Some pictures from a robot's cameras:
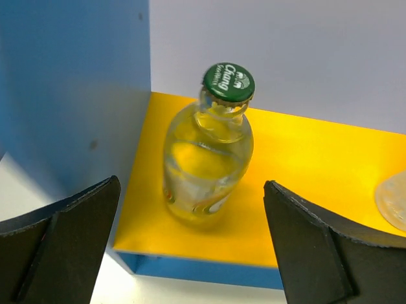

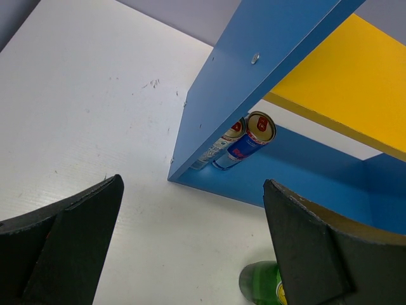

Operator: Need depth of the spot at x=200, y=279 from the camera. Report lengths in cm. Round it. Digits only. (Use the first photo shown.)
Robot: 47
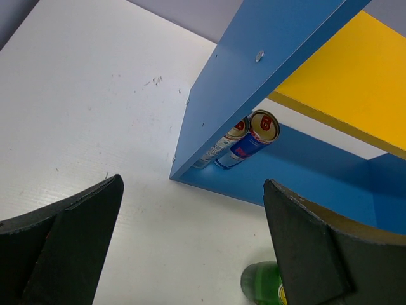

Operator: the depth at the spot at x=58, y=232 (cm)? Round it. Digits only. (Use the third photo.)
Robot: 8
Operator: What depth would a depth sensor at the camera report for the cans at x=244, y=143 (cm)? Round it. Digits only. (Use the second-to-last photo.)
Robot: 37
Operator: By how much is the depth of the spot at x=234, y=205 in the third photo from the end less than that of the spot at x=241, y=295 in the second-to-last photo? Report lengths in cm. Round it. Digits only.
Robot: 13
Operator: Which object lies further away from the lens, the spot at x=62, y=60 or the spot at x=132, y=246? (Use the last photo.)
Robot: spot at x=62, y=60
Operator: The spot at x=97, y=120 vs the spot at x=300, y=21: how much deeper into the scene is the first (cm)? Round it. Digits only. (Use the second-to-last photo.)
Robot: 25
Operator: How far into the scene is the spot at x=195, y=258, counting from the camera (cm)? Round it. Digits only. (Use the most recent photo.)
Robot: 40
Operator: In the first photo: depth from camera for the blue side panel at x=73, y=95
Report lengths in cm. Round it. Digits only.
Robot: 12
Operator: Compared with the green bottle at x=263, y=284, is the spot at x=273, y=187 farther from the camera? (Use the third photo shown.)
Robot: no
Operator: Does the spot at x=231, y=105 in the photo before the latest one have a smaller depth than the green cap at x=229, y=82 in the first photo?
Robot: no
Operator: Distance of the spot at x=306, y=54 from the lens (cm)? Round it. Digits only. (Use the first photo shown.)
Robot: 45
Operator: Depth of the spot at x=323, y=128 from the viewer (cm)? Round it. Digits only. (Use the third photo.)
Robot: 63
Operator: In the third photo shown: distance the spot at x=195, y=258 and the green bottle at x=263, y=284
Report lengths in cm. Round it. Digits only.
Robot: 11
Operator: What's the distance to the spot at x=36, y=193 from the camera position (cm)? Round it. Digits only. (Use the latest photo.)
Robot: 35
